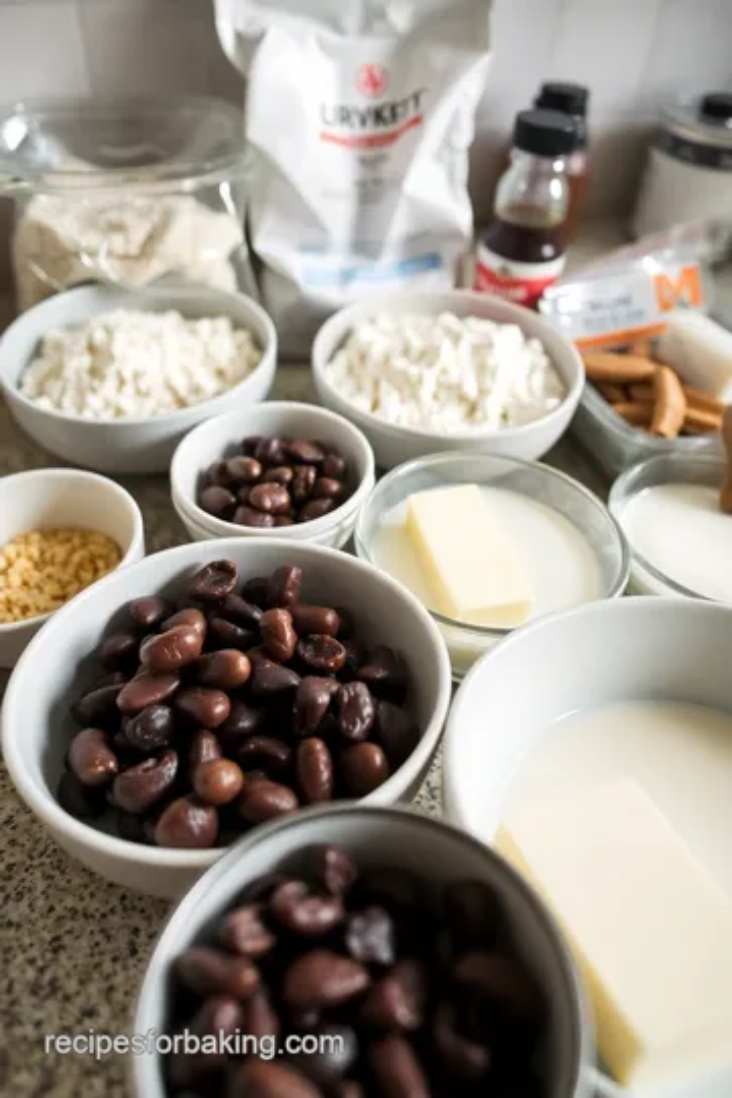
would the bowl of milk at (491,543) be more than 30cm across
(A) No
(B) Yes
Answer: (A) No
Does the clear glass bowl at (513,482) stretch wider than 9cm?
(A) No
(B) Yes
Answer: (B) Yes
Find the depth of the bowl of chocolate covered beans at (273,474).
(A) 196cm
(B) 355cm
(C) 109cm
(D) 60cm
Answer: (D) 60cm
